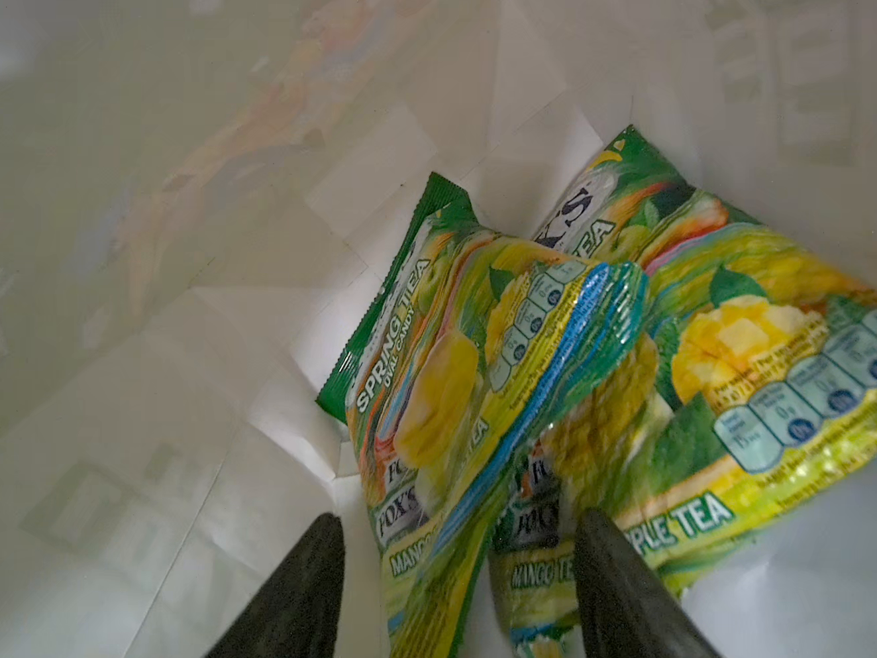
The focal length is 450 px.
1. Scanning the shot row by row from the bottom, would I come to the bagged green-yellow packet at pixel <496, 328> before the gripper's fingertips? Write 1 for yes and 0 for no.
0
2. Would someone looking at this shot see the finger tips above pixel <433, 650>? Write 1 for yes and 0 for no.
1
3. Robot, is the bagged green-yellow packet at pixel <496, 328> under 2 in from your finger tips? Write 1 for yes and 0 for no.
0
